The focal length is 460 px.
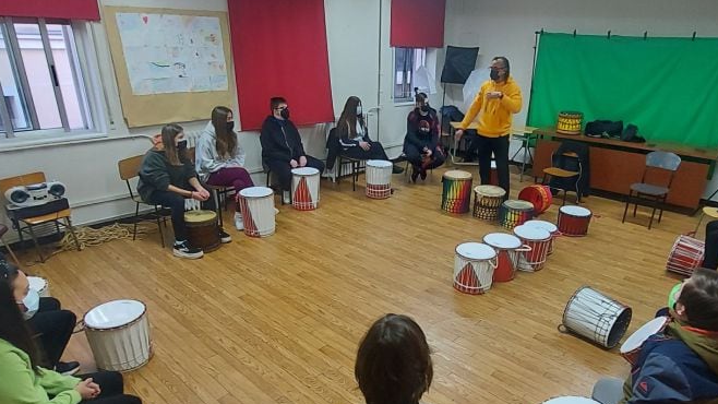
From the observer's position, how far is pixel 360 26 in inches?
270

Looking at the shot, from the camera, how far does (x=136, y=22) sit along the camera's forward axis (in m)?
4.91

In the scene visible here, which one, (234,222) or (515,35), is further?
(515,35)

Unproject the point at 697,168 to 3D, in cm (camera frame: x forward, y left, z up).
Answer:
(544, -425, 41)

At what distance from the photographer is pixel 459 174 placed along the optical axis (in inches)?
216

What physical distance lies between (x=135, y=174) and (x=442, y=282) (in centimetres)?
334

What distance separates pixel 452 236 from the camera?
193 inches

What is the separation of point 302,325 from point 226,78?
3.43 m

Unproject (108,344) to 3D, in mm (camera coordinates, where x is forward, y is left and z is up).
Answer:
(2751, 1450, -847)

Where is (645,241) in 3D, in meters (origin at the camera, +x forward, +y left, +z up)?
(4.74, -3.16, -0.44)

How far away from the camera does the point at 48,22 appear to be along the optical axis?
458 cm

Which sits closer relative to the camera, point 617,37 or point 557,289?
point 557,289

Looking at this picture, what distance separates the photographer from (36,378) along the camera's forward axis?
1.70m

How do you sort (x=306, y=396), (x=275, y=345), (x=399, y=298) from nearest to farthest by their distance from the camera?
(x=306, y=396) → (x=275, y=345) → (x=399, y=298)

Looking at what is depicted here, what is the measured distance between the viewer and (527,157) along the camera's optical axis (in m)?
7.37

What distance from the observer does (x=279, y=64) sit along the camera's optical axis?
6.05 m

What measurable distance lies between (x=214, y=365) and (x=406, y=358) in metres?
2.27

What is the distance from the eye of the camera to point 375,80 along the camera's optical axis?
7.27 meters

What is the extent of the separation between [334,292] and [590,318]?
197 cm

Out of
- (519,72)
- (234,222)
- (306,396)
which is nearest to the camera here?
(306,396)

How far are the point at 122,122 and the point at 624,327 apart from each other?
4.98 metres

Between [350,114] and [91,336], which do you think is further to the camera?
[350,114]

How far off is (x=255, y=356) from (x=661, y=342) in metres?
2.34
